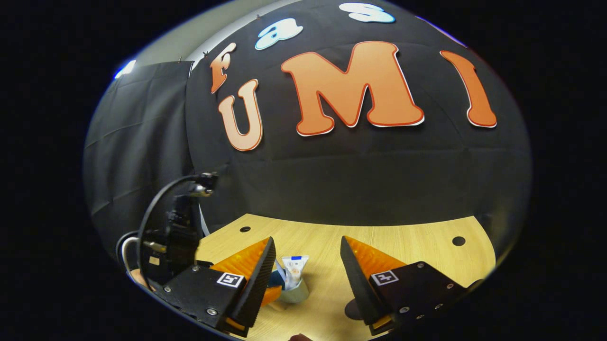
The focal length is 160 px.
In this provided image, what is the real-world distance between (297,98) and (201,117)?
25.48 inches

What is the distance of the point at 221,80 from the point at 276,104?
0.450m

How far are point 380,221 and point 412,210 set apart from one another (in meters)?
0.126

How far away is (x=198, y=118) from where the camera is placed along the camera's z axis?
2.248ft

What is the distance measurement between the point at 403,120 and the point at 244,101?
0.584 m

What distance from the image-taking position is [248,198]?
772 millimetres

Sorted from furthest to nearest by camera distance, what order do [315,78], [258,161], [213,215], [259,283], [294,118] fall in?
[213,215] > [258,161] > [294,118] > [315,78] > [259,283]

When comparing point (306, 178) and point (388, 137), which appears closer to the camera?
point (388, 137)

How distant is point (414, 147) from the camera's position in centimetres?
32.2

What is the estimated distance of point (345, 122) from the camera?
15.23 inches

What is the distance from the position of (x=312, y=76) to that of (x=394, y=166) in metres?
0.380

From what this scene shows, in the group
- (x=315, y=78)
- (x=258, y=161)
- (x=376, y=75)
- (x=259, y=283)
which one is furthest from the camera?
(x=258, y=161)

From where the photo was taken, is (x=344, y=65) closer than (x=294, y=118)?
Yes

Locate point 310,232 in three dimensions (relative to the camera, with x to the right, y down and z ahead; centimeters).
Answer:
(2.4, 26.5, 56.8)

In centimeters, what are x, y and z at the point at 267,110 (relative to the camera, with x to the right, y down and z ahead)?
(-13.4, -26.3, 49.5)

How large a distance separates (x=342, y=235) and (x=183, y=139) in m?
1.040

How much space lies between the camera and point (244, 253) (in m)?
0.108

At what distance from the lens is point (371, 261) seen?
8.9cm

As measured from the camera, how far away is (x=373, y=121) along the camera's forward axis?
0.346 m

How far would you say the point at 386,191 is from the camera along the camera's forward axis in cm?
41.5

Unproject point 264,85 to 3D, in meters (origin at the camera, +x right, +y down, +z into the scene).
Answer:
(-0.145, -0.369, 0.457)

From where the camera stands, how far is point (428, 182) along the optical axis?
0.335 m

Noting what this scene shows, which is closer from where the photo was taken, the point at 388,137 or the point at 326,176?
the point at 388,137
